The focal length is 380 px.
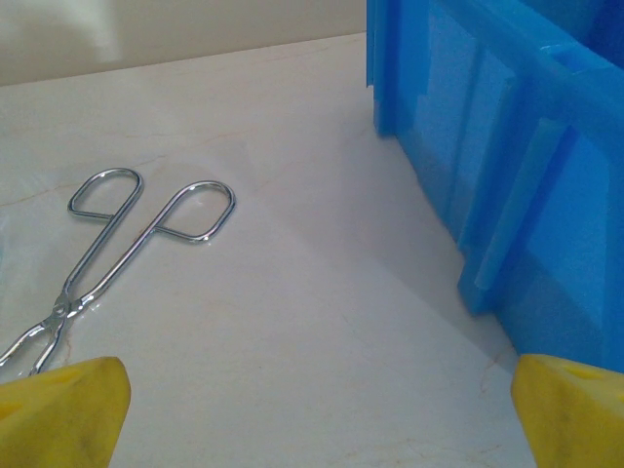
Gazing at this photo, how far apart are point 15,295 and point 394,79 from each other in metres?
0.238

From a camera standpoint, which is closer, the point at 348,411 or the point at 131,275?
the point at 348,411

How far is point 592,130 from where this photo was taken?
0.082m

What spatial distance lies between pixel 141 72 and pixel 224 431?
334mm

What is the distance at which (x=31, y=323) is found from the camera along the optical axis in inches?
7.35

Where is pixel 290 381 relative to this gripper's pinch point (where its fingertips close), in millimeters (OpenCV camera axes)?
(-11, 26, 64)

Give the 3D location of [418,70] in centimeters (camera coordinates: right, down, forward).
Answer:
(5.2, -7.9, 18.6)

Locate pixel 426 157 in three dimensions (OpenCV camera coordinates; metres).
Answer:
(0.061, -0.040, 0.203)

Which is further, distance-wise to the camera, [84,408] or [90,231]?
[90,231]

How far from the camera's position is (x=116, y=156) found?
0.272m

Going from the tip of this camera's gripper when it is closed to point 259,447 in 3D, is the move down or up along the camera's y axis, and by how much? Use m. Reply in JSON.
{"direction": "down", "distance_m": 0.045}

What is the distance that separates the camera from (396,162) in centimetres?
24.1

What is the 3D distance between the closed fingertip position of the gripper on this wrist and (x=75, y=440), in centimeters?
5.3

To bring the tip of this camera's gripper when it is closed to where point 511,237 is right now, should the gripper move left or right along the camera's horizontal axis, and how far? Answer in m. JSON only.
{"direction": "right", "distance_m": 0.062}

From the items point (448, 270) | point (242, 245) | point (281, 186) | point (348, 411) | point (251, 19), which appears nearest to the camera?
point (348, 411)

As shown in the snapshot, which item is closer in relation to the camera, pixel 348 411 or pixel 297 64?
pixel 348 411

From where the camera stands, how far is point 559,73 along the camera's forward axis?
88 millimetres

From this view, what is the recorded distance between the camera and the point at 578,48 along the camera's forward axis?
0.092m

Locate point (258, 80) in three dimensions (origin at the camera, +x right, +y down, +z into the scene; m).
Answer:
(-0.046, -0.131, 0.326)

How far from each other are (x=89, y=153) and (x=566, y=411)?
1.015 ft

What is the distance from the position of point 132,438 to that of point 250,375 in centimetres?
5.0

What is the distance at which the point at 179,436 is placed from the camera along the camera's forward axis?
14.7cm

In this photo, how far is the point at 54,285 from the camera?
0.659 feet

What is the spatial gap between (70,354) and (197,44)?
13.22 inches

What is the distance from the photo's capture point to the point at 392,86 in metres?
0.225

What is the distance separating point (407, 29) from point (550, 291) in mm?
141

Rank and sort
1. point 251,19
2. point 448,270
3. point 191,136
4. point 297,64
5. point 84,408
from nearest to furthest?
point 84,408 < point 448,270 < point 191,136 < point 297,64 < point 251,19
